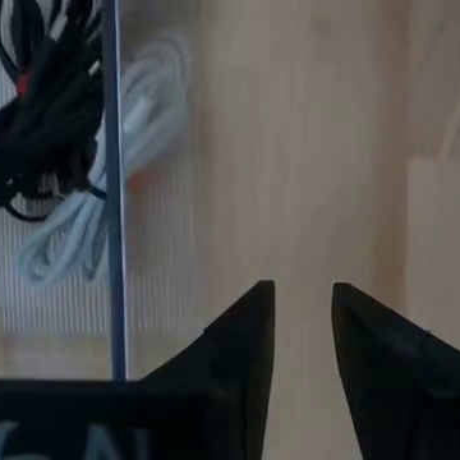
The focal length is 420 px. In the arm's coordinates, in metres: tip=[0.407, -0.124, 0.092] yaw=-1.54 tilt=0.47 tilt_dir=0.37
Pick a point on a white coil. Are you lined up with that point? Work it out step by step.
White coil: at (136, 115)
Spot straight below the gripper: (327, 290)
Offset right in the image ≈ -0.099 m
Offset up in the image ≈ 0.091 m
Image right, in the arm's axes = (cos(yaw), sin(yaw)) = (cos(-1.54), sin(-1.54)) = (0.031, -1.000)
Image up, in the arm's axes = (-sin(yaw), cos(yaw)) = (1.000, 0.031)
Move = offset right × image right + offset up × image up = -0.099 × (0.031, -1.000) + 0.091 × (1.000, 0.031) = (0.088, 0.102) m
Goal = tip + move = (0.407, -0.124) + (0.088, 0.102) = (0.495, -0.022) m
Length of the move = √(0.088² + 0.102²) = 0.135 m
Lined up (within 0.02 m)? 0.135 ≥ 0.02, so no
